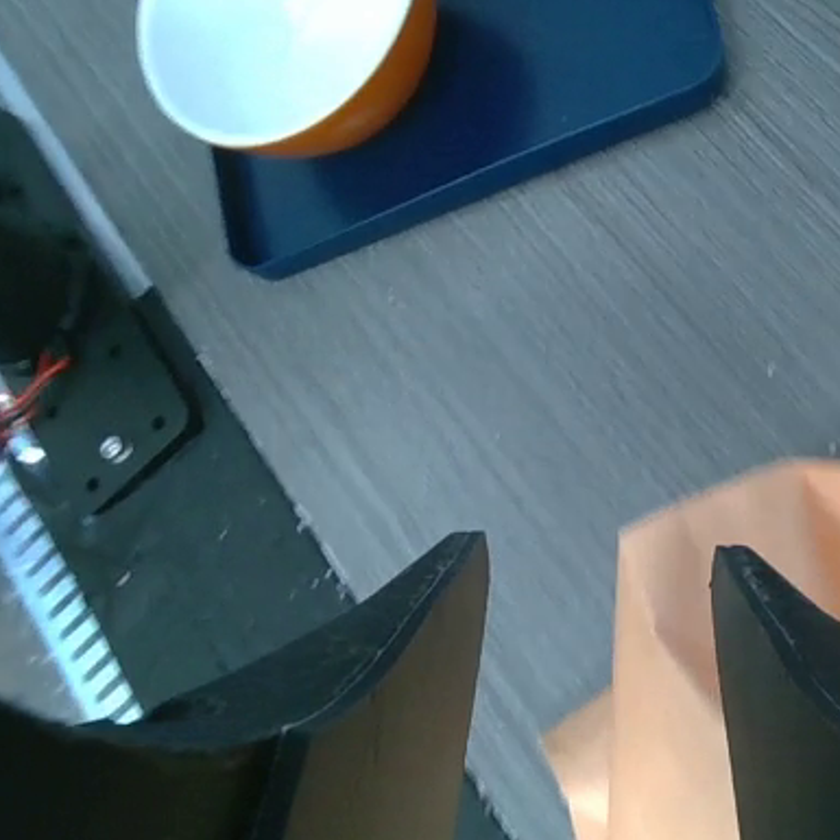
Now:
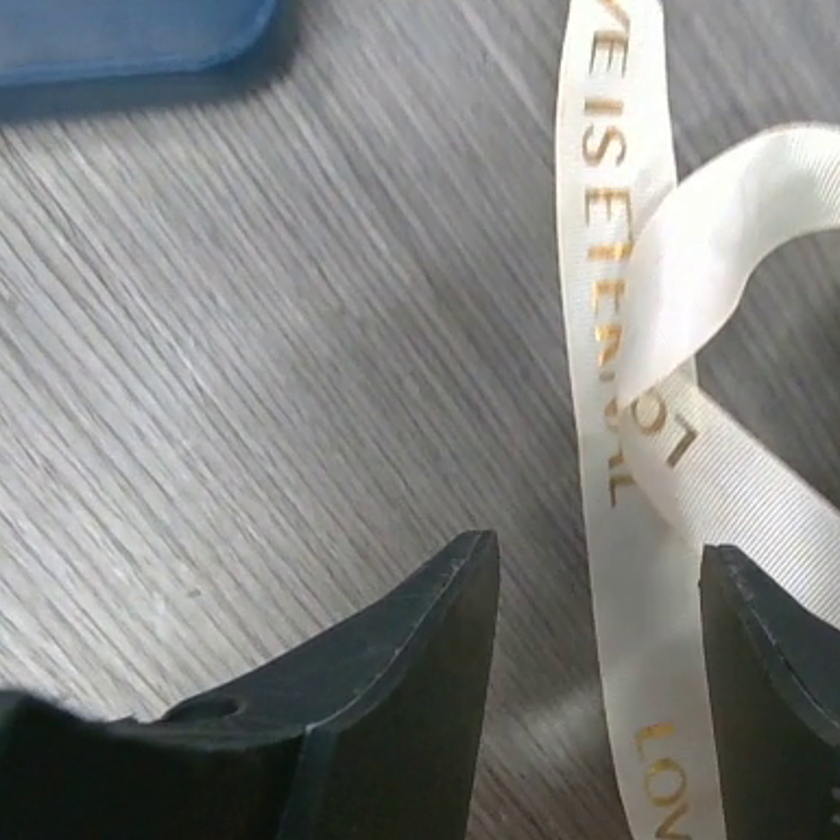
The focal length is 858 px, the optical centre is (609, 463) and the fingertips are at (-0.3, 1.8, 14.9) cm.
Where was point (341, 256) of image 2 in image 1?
[760, 173]
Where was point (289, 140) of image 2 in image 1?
[729, 124]
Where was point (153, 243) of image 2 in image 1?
[675, 186]
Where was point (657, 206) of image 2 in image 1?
out of view
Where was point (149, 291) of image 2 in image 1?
[673, 206]
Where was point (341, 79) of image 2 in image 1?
[751, 91]
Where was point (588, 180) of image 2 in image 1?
out of view
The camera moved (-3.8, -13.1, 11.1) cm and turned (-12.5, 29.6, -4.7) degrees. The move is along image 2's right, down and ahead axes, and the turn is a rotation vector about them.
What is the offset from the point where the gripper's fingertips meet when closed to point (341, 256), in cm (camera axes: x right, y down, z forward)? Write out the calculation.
Match in image 1: (760, 173)
Lens distortion: small
Corrected for the turn = (760, 173) rotated by (12.5, -29.6, 4.7) degrees = (330, -81)
Disparity in y = -81 − 256 = -337 px
Pixels from centre = -81 − 463 = -544 px
Depth = (focal length × move down − pixels from centre × move ahead) / disparity = (858 × (-13.1) − (-544) × 11.1) / (-337) = (-11239.8 − (-6038.4)) / (-337) = -5201.4 / (-337) = 15.4 cm
Right of the camera = (x − centre x) × depth / focal length = (341 − 609) × 15.4 / 858 = -4.8 cm
Down from the camera = (y − centre y) × depth / focal length = (256 − 463) × 15.4 / 858 = -3.7 cm
Offset = (right, down, depth) − fingertips = (-4.8, -3.7, 15.4) − (-0.3, 1.8, 14.9) = (-4.5, -5.5, 0.5) cm
Between the fingers? no
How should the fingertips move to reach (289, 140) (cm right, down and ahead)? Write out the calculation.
Match in image 1: (729, 124)
Lens distortion: small
Corrected for the turn = (729, 124) rotated by (12.5, -29.6, 4.7) degrees = (296, -157)
Disparity in y = -157 − 140 = -297 px
Pixels from centre = -157 − 463 = -620 px
Depth = (focal length × move down − pixels from centre × move ahead) / disparity = (858 × (-13.1) − (-620) × 11.1) / (-297) = (-11239.8 − (-6882)) / (-297) = -4357.8 / (-297) = 14.7 cm
Right of the camera = (x − centre x) × depth / focal length = (289 − 609) × 14.7 / 858 = -5.5 cm
Down from the camera = (y − centre y) × depth / focal length = (140 − 463) × 14.7 / 858 = -5.5 cm
Offset = (right, down, depth) − fingertips = (-5.5, -5.5, 14.7) − (-0.3, 1.8, 14.9) = (-5.2, -7.3, -0.2) cm
Between the fingers? no
